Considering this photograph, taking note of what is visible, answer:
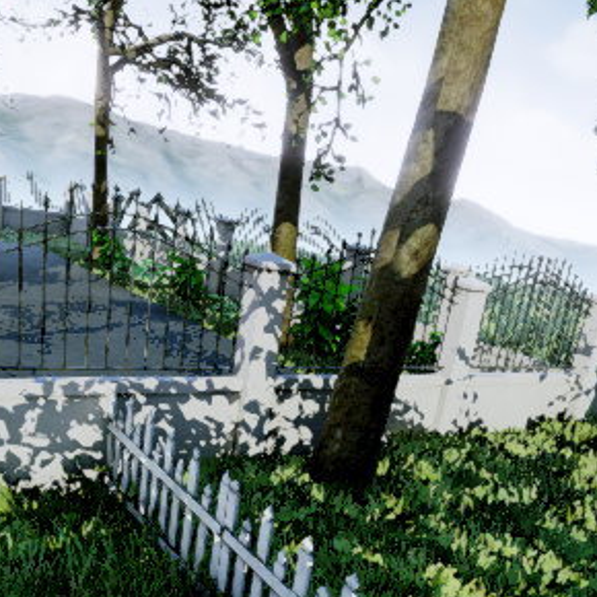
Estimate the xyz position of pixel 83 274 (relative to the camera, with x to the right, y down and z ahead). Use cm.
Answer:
(-726, -58, 2314)

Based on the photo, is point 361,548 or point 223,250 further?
point 223,250

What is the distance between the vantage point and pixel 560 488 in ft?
24.3

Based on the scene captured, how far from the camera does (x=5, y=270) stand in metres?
21.2

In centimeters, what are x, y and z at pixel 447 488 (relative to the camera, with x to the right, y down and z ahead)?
(166, 213, 700)

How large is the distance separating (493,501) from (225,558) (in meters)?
3.57

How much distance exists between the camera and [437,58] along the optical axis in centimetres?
679

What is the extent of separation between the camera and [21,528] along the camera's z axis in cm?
526

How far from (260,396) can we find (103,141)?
69.3ft

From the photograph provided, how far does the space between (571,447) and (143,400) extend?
6.52m

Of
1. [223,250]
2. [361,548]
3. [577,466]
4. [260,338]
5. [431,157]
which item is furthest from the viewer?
[223,250]

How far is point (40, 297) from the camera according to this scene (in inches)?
691

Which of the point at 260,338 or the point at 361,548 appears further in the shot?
the point at 260,338

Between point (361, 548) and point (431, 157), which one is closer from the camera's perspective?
point (361, 548)

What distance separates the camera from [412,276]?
22.0 ft

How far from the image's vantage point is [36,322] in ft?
47.6

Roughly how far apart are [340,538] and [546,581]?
185 cm

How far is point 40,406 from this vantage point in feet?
20.2

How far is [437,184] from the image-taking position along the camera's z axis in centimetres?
667

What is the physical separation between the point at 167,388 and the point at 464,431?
16.3 feet

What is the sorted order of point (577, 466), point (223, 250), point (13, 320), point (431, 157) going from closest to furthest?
1. point (431, 157)
2. point (577, 466)
3. point (13, 320)
4. point (223, 250)

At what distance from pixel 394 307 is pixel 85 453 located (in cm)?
343

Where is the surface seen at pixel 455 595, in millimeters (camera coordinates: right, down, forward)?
(1243, 2339, 4794)
